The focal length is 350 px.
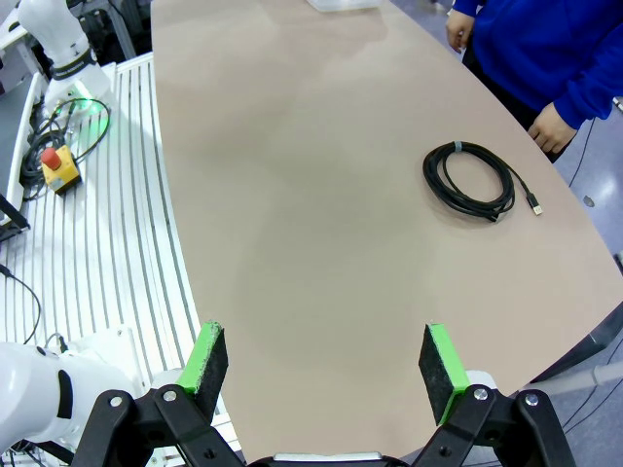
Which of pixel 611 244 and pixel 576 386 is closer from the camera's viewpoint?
pixel 576 386

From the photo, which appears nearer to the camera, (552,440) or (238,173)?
(552,440)

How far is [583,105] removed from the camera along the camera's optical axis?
0.506 m

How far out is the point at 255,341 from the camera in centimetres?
37.7

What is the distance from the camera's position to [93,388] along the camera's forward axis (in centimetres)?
37.6

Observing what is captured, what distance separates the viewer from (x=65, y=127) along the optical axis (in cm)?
70.7

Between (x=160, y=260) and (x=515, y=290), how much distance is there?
1.834 ft

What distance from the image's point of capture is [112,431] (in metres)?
0.072

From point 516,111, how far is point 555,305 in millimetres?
521

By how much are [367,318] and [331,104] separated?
0.350m

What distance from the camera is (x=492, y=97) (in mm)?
572

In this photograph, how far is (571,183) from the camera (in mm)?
1603

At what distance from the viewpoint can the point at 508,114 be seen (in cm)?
55.3

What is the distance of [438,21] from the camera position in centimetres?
238.4

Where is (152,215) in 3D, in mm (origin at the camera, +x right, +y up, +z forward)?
(-303, 47, 623)

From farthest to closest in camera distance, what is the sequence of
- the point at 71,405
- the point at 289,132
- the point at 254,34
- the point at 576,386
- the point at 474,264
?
1. the point at 576,386
2. the point at 254,34
3. the point at 289,132
4. the point at 474,264
5. the point at 71,405

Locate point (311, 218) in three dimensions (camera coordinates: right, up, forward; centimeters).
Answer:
(0.0, 2.8, 44.8)

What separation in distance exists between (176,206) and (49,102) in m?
0.658

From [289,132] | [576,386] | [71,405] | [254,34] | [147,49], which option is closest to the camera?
[71,405]

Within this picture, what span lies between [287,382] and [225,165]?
0.307 meters

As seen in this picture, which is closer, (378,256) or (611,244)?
(378,256)

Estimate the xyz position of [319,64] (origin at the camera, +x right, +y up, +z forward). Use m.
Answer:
(0.015, 0.326, 0.600)

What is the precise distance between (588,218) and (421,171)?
307 mm
